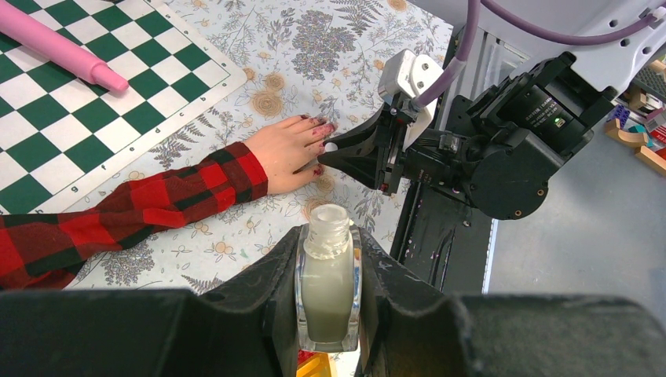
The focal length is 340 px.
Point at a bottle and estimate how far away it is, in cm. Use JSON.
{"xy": [327, 276], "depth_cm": 10.6}
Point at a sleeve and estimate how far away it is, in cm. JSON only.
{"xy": [49, 241], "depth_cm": 29.7}
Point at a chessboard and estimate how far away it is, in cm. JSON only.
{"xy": [77, 131], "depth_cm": 39.2}
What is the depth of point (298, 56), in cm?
53.2
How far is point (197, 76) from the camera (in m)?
0.465
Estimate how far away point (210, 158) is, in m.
0.386
